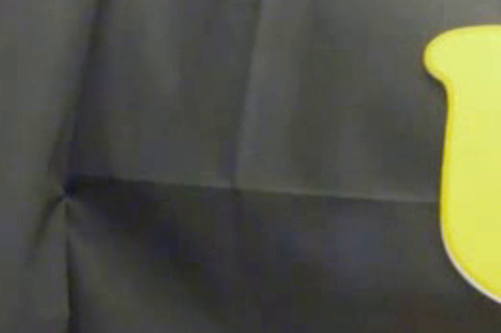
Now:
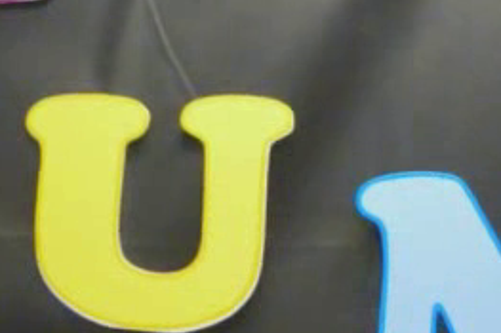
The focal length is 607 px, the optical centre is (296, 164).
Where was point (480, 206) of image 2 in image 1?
out of view
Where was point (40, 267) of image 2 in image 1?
[446, 239]
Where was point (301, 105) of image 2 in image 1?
out of view
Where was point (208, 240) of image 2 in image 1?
out of view
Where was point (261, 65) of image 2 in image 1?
out of view
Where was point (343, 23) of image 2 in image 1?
out of view
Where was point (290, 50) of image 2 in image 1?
out of view
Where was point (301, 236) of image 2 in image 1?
out of view
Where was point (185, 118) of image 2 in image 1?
out of view
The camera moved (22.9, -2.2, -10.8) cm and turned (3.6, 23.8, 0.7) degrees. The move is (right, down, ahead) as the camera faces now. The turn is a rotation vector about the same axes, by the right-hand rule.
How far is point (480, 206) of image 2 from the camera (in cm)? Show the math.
Same point in image 1: out of view, so can't triangulate
Depth: about 68.5 cm
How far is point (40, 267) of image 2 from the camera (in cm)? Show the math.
Same point in image 1: (446, 239)
Lens distortion: too large to triangulate
Depth: about 70.3 cm
